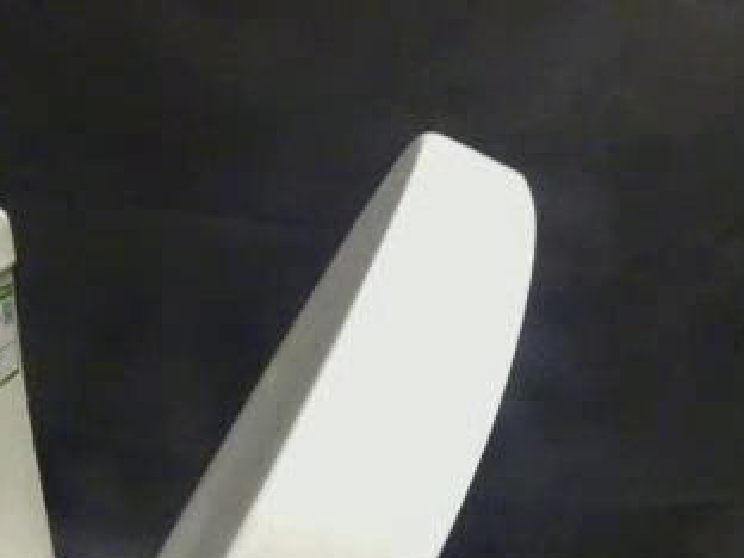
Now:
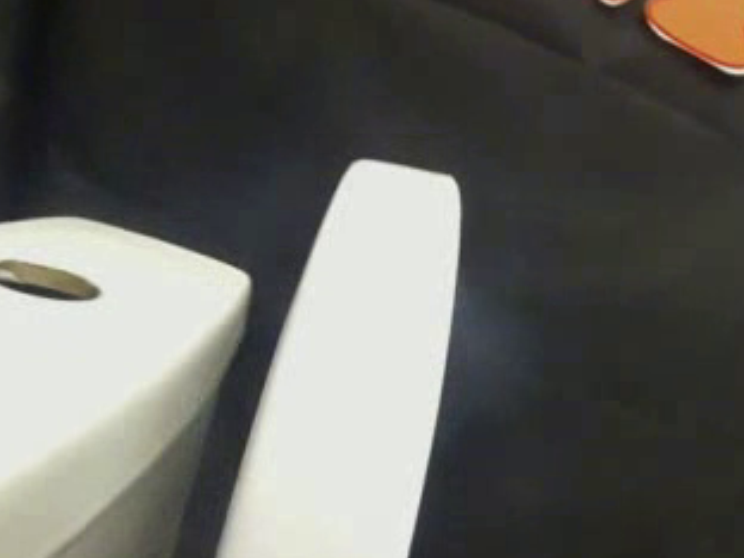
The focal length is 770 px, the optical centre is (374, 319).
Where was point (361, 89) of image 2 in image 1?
[182, 24]
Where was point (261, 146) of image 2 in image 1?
[109, 106]
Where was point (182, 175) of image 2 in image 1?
[46, 150]
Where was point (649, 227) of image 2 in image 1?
[504, 74]
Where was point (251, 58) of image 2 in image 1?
[69, 25]
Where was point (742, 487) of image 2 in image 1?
[707, 318]
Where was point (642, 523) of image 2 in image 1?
[613, 377]
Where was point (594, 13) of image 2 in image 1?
out of view
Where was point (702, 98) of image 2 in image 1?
out of view
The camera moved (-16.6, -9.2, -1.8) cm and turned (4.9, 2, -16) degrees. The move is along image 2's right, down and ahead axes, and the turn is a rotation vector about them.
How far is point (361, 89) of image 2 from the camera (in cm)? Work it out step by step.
In image 1: (182, 24)
Lens distortion: too large to triangulate
Estimated depth: about 104.2 cm
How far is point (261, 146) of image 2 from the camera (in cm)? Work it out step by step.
In image 1: (109, 106)
Lens distortion: too large to triangulate
Estimated depth: about 108.1 cm
